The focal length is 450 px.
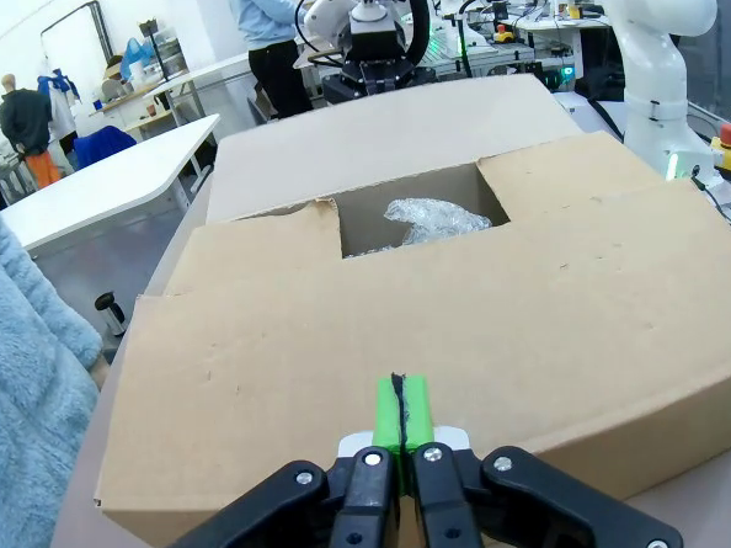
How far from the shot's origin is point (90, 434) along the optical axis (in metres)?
0.33

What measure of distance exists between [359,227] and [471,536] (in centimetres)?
31.0

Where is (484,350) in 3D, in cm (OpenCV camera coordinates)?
(4.7, 3.0, 17.0)

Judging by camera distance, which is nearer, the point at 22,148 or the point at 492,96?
the point at 492,96

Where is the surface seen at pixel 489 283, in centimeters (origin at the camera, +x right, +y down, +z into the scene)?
(5.5, 0.4, 19.4)

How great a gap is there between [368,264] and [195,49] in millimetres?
3713

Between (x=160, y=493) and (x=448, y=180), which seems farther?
(x=448, y=180)

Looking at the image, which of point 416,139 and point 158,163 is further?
point 158,163

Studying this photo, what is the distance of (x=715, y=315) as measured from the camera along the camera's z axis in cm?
15.6

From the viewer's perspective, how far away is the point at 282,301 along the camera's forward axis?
0.709ft

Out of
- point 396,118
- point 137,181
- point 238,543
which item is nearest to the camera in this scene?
point 238,543

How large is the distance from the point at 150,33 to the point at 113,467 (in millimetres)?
4609

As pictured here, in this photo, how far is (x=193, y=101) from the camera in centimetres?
347.1

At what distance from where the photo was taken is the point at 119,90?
375.5cm

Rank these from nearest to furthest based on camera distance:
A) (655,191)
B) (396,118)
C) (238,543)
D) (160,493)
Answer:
(238,543) < (160,493) < (655,191) < (396,118)

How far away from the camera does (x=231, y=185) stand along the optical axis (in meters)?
0.38

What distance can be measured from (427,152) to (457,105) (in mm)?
81

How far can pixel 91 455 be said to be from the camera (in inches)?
12.19

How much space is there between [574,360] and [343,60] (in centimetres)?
43.3

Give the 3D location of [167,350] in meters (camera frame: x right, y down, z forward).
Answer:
(-0.103, 0.040, 0.215)

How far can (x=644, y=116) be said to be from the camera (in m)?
0.58

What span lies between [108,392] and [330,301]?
0.30m

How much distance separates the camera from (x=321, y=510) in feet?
0.30
